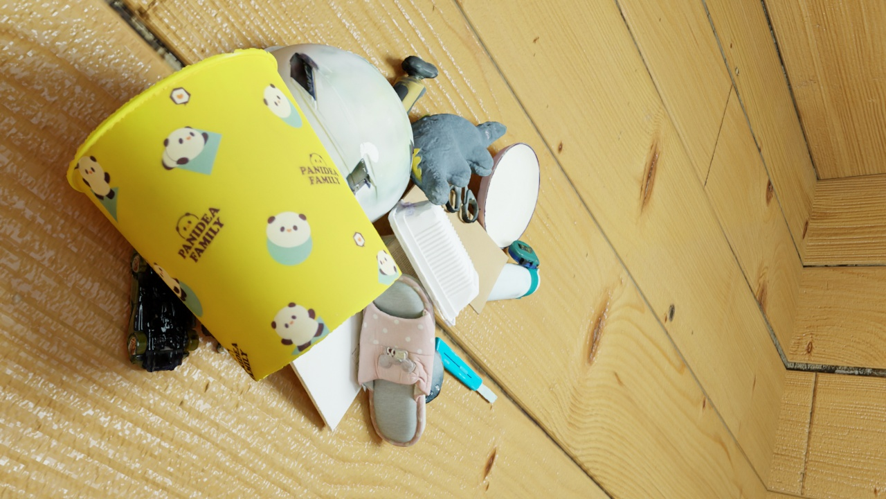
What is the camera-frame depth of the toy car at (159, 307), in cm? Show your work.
Opposite edges: (137, 253), (132, 363)
True size parallel to the image plane ~ 12.1 cm
Size in the image = sqrt((137 - 132)**2 + (363 - 253)**2) = 110 px
Focal length ~ 640 px
Depth = focal length * true size / size in the image = 640 * 12.1 / 110 = 70.4 cm
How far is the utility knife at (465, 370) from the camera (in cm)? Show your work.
Opposite edges: (435, 341), (495, 401)
True size parallel to the image plane ~ 14.6 cm
Size in the image = sqrt((495 - 435)**2 + (401 - 341)**2) = 85 px
Depth = focal length * true size / size in the image = 640 * 14.6 / 85 = 109.9 cm
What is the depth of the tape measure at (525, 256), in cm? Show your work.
Opposite edges: (511, 243), (538, 268)
True size parallel to the image plane ~ 6.6 cm
Size in the image = sqrt((538 - 511)**2 + (268 - 243)**2) = 37 px
Depth = focal length * true size / size in the image = 640 * 6.6 / 37 = 114.2 cm
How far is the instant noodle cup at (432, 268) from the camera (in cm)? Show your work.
Opposite edges: (400, 201), (461, 311)
True size parallel to the image plane ~ 17.3 cm
Size in the image = sqrt((461 - 400)**2 + (311 - 201)**2) = 126 px
Depth = focal length * true size / size in the image = 640 * 17.3 / 126 = 87.9 cm
